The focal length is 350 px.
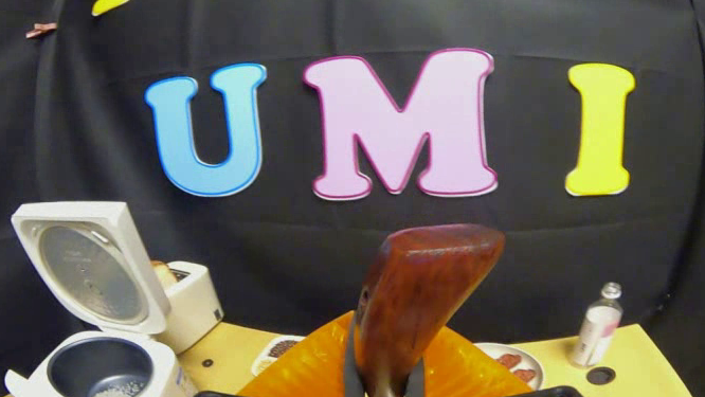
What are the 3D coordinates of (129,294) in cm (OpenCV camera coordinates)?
(-29.9, 15.4, 36.8)

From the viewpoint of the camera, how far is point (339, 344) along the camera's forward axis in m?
0.112

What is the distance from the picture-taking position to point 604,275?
0.601 m

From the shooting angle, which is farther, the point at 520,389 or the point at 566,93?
the point at 566,93

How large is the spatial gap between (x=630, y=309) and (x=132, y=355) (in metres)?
1.030

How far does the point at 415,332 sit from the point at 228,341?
2.325 feet

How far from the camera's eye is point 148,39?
0.637m

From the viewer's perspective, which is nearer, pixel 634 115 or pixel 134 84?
pixel 634 115

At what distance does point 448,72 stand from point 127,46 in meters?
0.782

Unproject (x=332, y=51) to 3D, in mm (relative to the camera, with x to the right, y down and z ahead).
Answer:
(-42, -315, 593)

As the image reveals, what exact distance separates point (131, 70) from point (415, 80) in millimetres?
683

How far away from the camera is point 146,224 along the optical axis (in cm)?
70.9

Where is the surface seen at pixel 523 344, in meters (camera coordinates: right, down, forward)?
(0.321, 0.335, 0.548)

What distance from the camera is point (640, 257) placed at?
576 mm

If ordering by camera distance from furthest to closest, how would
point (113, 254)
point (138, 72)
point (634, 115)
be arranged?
point (138, 72)
point (634, 115)
point (113, 254)

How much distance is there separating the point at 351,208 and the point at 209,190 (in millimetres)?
318

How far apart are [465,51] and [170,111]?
2.097 feet

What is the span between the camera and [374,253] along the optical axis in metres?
0.677

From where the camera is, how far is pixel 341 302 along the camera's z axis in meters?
0.717

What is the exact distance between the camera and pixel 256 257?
0.725m

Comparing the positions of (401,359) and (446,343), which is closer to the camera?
(401,359)

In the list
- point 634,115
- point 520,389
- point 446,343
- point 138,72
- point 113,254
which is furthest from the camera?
point 138,72

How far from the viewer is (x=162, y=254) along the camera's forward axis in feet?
2.383
